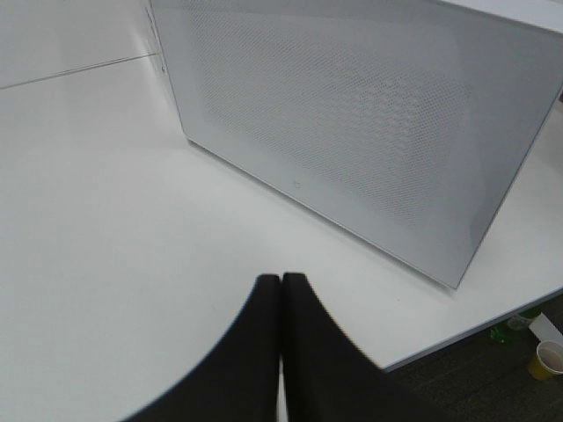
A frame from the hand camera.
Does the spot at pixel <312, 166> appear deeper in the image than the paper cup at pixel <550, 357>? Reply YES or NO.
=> NO
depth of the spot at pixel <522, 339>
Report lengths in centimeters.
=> 114.1 cm
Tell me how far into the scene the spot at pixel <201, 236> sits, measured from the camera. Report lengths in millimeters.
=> 447 mm
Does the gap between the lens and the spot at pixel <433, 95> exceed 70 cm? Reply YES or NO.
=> NO
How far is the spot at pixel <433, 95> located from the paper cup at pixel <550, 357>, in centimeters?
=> 111.0 cm
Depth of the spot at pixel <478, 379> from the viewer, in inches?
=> 42.4 in
